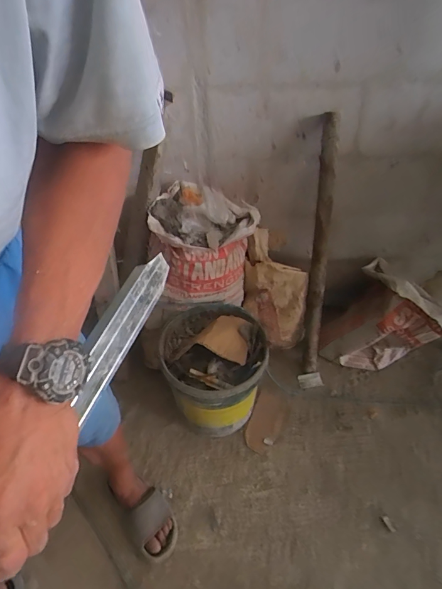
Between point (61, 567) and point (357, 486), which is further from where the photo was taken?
point (357, 486)

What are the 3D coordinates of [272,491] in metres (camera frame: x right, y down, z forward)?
(0.150, 0.571, 1.059)

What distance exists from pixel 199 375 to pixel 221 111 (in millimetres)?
742

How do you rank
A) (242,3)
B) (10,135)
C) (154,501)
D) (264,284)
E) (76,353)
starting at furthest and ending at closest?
(264,284)
(154,501)
(242,3)
(76,353)
(10,135)

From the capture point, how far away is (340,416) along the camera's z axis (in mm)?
1223

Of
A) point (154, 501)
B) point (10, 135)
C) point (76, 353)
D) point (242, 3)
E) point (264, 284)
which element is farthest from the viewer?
point (264, 284)

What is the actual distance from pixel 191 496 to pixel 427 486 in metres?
0.686

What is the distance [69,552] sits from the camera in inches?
37.45

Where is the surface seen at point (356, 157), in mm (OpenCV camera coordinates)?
(416, -418, 1119)

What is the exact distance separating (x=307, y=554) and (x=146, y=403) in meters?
0.667

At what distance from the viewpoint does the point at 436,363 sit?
138.0 centimetres

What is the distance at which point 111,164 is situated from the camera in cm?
31.1

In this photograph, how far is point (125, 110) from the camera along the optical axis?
0.260 m

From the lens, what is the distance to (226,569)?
0.935 meters

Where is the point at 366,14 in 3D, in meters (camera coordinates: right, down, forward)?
(0.352, -0.679, 0.884)

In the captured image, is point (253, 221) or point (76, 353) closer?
point (76, 353)

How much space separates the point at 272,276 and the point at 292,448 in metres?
0.545

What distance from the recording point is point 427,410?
1256 mm

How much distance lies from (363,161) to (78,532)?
4.332 feet

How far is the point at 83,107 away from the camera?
0.265 metres

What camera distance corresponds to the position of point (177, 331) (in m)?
1.113

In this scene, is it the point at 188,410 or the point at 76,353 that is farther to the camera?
the point at 188,410

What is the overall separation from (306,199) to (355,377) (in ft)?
2.190
